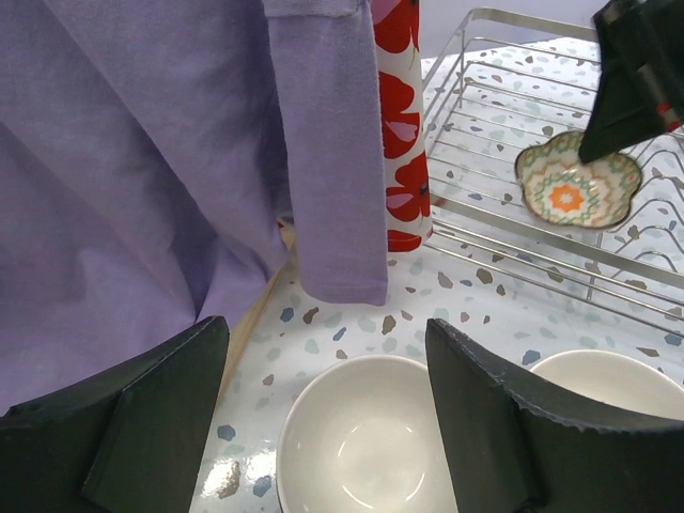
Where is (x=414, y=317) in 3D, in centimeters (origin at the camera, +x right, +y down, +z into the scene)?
(6.1, 5.4, 39.2)

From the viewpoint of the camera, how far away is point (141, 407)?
85mm

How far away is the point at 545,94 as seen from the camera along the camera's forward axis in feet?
1.886

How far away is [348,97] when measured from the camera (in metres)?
0.158

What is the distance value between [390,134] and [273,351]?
22.2 centimetres

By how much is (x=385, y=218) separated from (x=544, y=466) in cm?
16.1

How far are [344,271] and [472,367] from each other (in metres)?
0.164

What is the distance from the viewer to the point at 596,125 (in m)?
0.332

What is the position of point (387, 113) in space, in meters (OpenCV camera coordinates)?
(0.022, -0.085, 0.241)

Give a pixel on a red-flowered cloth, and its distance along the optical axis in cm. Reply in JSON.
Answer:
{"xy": [401, 128], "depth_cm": 24.8}

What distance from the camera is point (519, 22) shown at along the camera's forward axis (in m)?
0.480

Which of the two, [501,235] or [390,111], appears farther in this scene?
[501,235]

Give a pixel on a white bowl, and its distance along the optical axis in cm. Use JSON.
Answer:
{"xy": [363, 438], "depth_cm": 28.0}

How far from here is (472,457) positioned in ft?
0.318

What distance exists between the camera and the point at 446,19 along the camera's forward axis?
62.0 cm

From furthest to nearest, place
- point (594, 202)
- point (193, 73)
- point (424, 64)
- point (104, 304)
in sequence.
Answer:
point (424, 64)
point (594, 202)
point (104, 304)
point (193, 73)

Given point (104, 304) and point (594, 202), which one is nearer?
point (104, 304)

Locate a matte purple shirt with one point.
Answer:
[161, 160]

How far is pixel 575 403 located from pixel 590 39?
1.738 ft

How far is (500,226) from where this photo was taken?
1.051 feet
